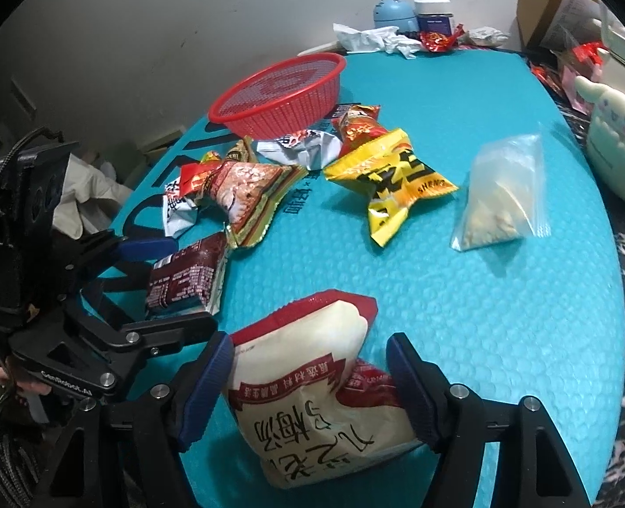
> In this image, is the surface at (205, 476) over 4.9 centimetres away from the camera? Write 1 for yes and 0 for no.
1
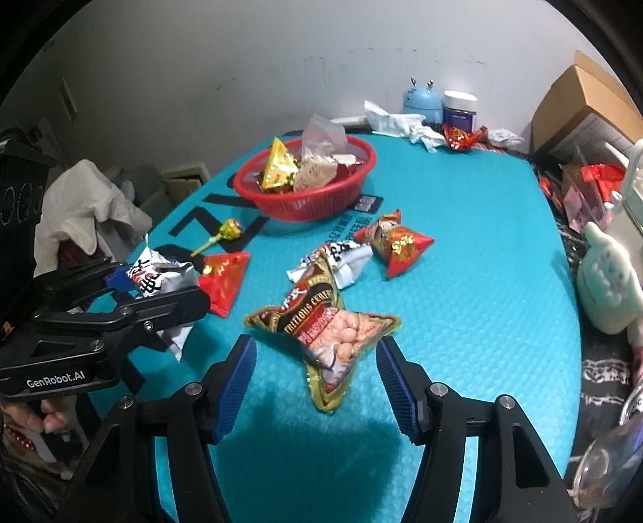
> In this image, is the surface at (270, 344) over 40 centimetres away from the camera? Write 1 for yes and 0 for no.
0
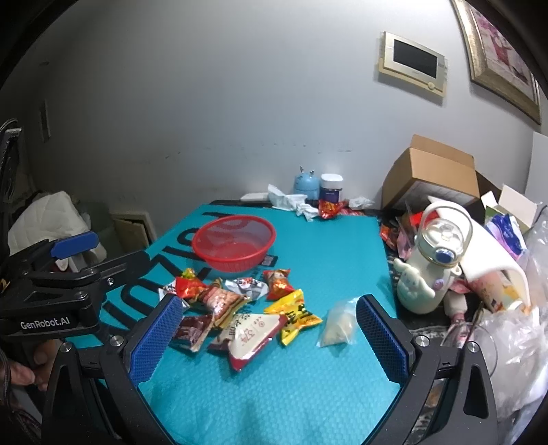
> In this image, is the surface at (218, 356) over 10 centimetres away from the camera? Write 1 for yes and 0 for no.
1
